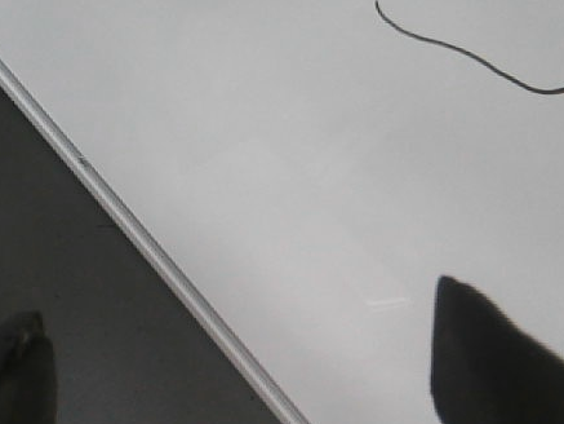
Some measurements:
Of the spot at pixel (258, 204) and the spot at pixel (538, 27), which one is farther from the camera?
the spot at pixel (258, 204)
Give me the range from the camera to the spot at pixel (465, 23). A rough figure will do.
318 mm
what's the real distance the spot at pixel (185, 104) to the spot at pixel (510, 185)
A rough figure will do.
207 mm
How far does the camera sit from the spot at pixel (114, 195)? A rough figure will do.
472 mm
What depth would a depth sensor at the camera report for the spot at pixel (185, 104)? A rough figure will do.
416 mm
